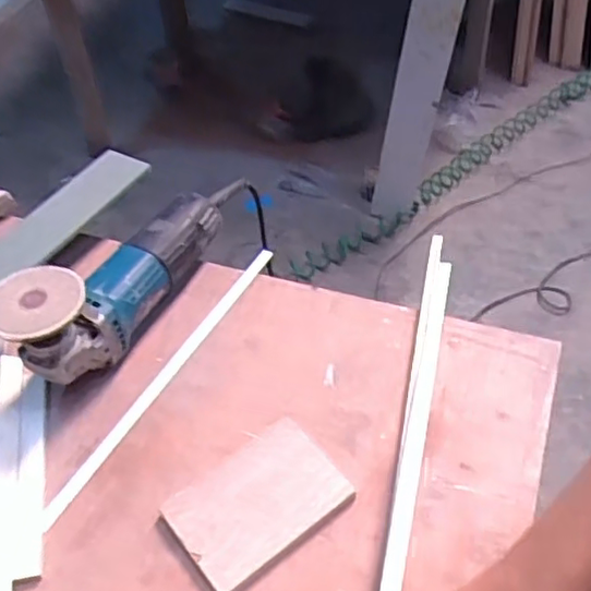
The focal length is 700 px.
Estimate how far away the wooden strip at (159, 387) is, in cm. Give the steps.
Opposite edges: (268, 251), (41, 526)
Real size ≈ 32.5 cm
Apparent size = sqrt((268 - 41)^2 + (526 - 251)^2) = 357 px
Distance from the camera = focal length * real size / apparent size = 700 * 32.5 / 357 = 63.7 cm
